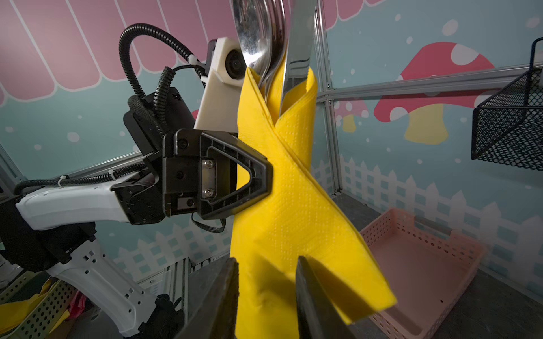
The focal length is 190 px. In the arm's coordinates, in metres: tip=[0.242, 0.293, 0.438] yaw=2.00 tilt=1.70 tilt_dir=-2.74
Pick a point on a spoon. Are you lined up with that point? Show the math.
Spoon: at (253, 12)
Going straight down, the gripper lands at: (276, 312)
Error right in the picture ≈ 0.020 m, after correcting for the viewing angle (in raw pixels, the point is left of the landing spot)
Error up in the picture ≈ 0.066 m
Picture right, in the arm's axes = (cos(yaw), sin(yaw)) = (cos(2.00), sin(2.00)) = (-0.416, 0.909)
Picture up, in the arm's axes = (-sin(yaw), cos(yaw)) = (-0.909, -0.416)
Move = error right * picture right + error up * picture up = 0.020 * (-0.416, 0.909) + 0.066 * (-0.909, -0.416) = (-0.068, -0.009) m
New position = tip + move = (0.242, 0.293) + (-0.068, -0.009) = (0.174, 0.284) m
Distance to move = sqrt((-0.068)^2 + (-0.009)^2) = 0.069 m
Lined up (within 0.02 m)? 0.069 >= 0.02, so no
